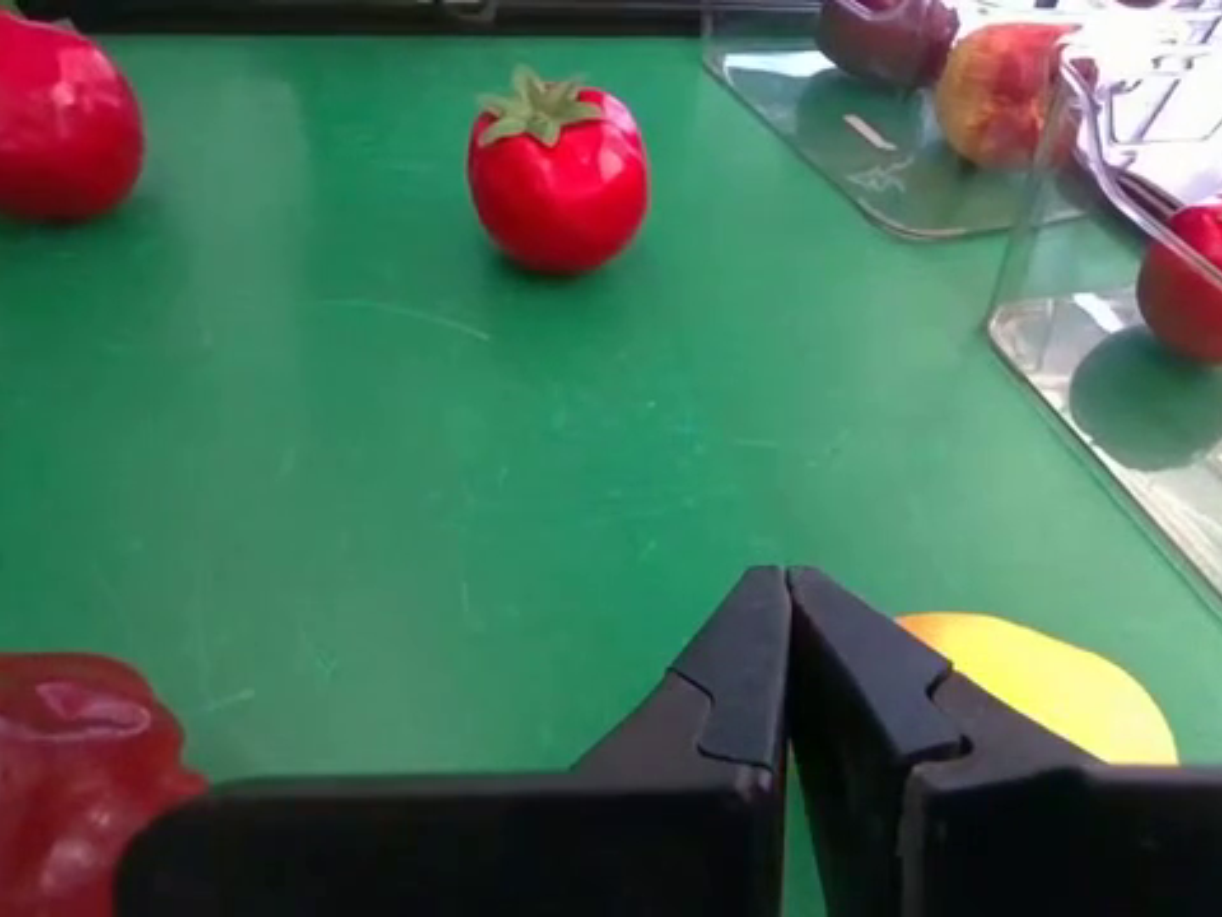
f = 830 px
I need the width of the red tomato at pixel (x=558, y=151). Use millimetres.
~64 millimetres
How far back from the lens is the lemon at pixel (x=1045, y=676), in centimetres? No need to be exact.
~17 centimetres
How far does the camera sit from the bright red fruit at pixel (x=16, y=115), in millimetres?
~264 millimetres
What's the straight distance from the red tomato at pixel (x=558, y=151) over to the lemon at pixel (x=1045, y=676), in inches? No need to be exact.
~9 inches
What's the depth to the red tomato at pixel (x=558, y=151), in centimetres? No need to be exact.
~28 centimetres
